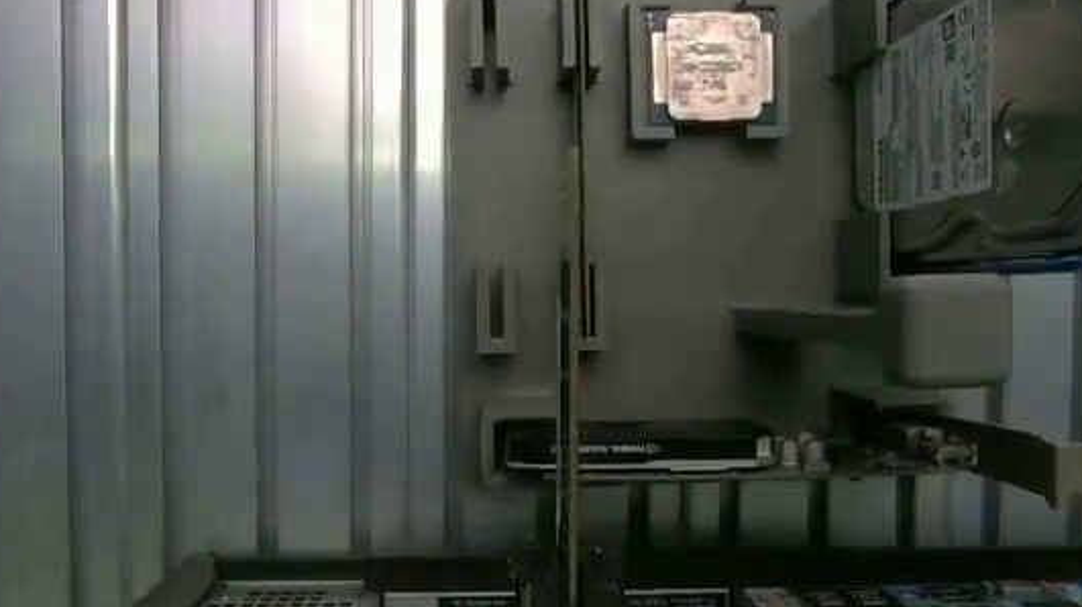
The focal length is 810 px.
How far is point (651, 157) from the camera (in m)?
0.336
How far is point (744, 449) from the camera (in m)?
0.268
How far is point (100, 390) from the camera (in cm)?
33.2
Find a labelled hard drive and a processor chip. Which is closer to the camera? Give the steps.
Labelled hard drive: at (1005, 78), depth ≈ 23.6 cm
Processor chip: at (716, 51), depth ≈ 32.2 cm
Compare the depths: 23.6 < 32.2
Answer: labelled hard drive
